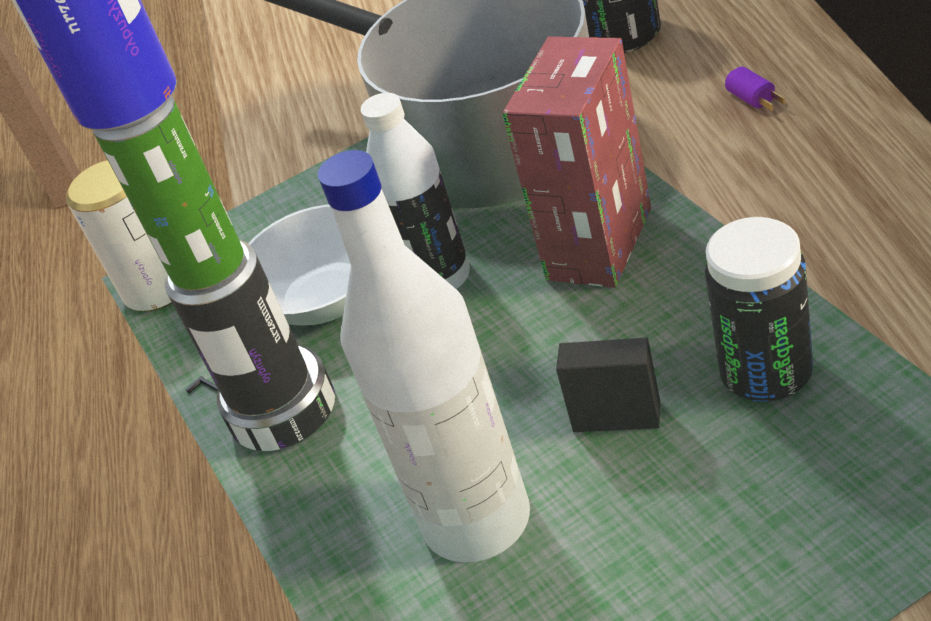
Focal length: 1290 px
**I want to know how far the pot at (455, 67) is from the camera.
(A) 123.5 cm
(B) 227.1 cm**
(A) 123.5 cm

**What's nearer the camera in this picture, pixel (222, 185) or pixel (200, 471)?
(A) pixel (200, 471)
(B) pixel (222, 185)**
(A) pixel (200, 471)

**Ranking the bottle at (422, 377) and the plug at (752, 88) by distance from the camera, which comes out farther?
(A) the bottle
(B) the plug**
(B) the plug

**Give the depth of pixel (249, 176) relative to the camera.
(A) 357.6 cm
(B) 72.9 cm
(C) 123.8 cm
(D) 210.4 cm**
(C) 123.8 cm

**Find the distance between the hex key at (200, 381) and the camera.
(A) 192.3 cm
(B) 356.7 cm
(C) 55.8 cm
(D) 103.6 cm**
(D) 103.6 cm

**what depth is pixel (257, 372) at
(A) 43.4 cm
(B) 91.2 cm
(C) 191.5 cm**
(B) 91.2 cm

**Looking at this photo, what's the depth of pixel (175, 331)?
(A) 444.6 cm
(B) 220.5 cm
(C) 109.4 cm
(D) 896.5 cm**
(C) 109.4 cm

